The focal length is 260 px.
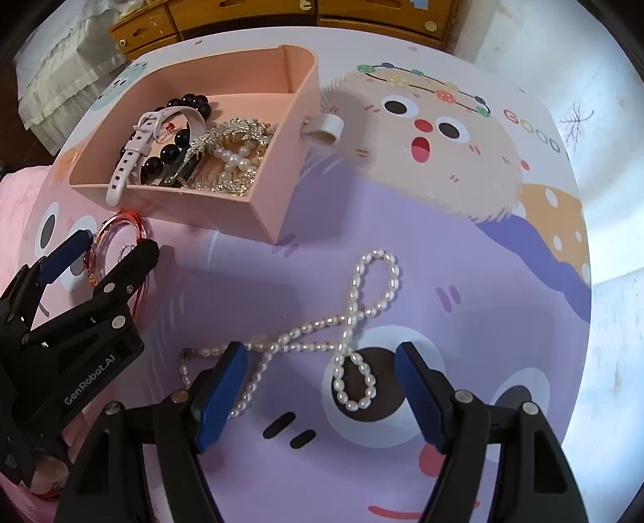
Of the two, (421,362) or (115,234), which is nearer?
(421,362)

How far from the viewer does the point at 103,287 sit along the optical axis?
0.292 feet

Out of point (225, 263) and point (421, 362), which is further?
point (225, 263)

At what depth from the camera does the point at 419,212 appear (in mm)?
140

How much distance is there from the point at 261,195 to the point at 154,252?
8.4cm

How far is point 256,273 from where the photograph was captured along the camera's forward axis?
133 millimetres

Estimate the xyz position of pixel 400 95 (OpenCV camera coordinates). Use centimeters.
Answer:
(6.5, -14.1, 17.2)

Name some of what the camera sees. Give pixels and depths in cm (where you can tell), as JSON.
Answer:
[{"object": "white loop handle", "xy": [328, 128], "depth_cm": 12.2}, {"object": "pearl necklace", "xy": [349, 320]}]

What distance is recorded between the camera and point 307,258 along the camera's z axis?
0.134m

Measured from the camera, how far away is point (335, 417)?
0.365ft

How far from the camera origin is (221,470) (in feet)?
0.332

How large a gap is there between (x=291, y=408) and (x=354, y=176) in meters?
0.136

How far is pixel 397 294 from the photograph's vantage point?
0.420 feet

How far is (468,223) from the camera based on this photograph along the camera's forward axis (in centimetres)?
13.8

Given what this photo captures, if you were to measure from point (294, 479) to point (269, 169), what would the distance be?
159mm

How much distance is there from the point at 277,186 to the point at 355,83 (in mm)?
141

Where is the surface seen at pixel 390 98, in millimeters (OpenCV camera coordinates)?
(55, -134, 170)

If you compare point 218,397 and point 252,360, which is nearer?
point 218,397
